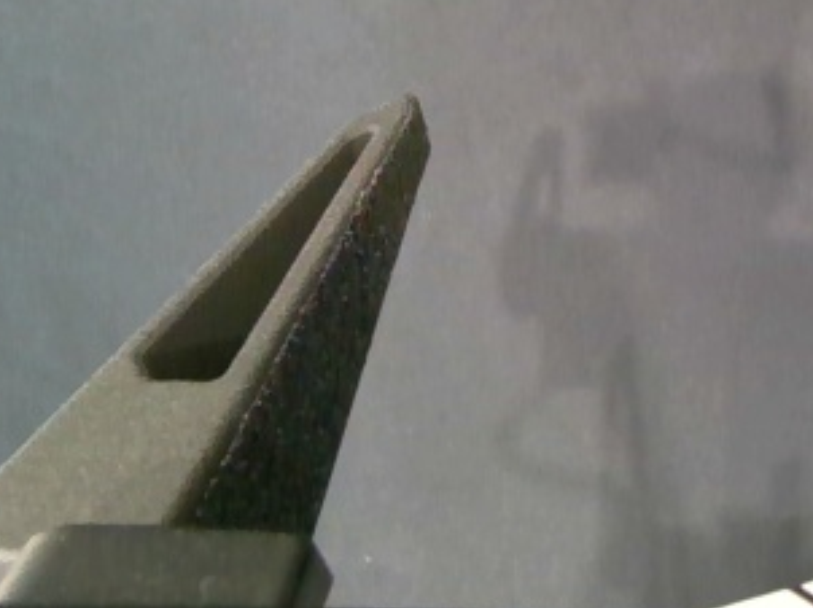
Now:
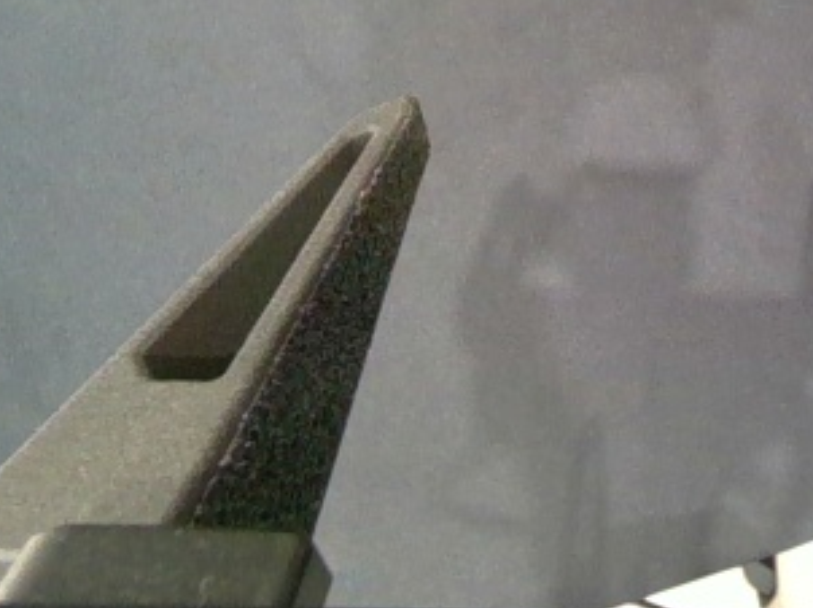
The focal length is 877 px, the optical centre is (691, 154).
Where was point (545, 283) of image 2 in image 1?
[614, 273]
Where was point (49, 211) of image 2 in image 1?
[88, 197]
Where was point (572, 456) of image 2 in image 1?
[647, 459]
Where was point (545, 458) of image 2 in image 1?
[617, 461]
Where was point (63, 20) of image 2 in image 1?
out of view
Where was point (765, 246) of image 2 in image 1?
out of view
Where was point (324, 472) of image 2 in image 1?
on the gripper
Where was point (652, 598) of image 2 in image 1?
out of view
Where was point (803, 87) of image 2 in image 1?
out of view
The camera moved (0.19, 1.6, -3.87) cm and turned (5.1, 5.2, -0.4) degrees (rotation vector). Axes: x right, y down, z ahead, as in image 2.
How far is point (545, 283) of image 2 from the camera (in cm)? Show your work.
Same point in image 1: (614, 273)
Lens distortion: small
Without the rotation = (614, 273) rotated by (-5.1, -5.2, 0.4) degrees = (530, 355)
Disparity in y = 355 - 283 = 72 px
Pixels from centre = 355 - 154 = 201 px
Depth = (focal length · move down - pixels from centre · move ahead) / disparity = (877 · 1.6 - 201 · (-3.87)) / 72 = (1403.2 - (-777.87)) / 72 = 2181.07 / 72 = 30.3 cm
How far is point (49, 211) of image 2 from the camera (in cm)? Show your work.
Same point in image 1: (88, 197)
Lens distortion: too large to triangulate
Depth by eye ≈ 28.7 cm
